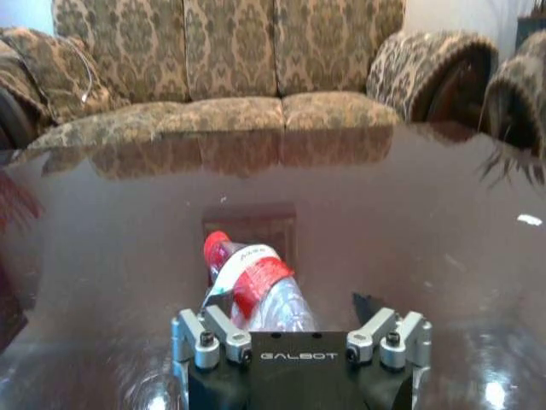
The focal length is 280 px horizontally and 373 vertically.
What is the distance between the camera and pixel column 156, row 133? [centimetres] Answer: It's about 111.9 centimeters away.
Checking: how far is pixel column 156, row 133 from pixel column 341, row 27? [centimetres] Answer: Close to 109.7 centimeters.
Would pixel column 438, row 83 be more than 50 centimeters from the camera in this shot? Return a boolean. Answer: true
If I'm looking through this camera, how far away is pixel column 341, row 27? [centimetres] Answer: 154.8 centimeters, roughly.
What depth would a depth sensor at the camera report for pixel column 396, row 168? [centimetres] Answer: About 52.6 centimeters.
